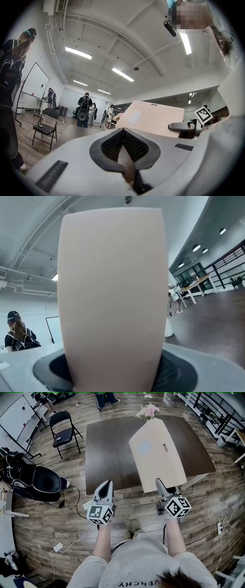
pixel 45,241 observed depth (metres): 2.0
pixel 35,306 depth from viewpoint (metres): 2.7
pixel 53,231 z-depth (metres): 2.0
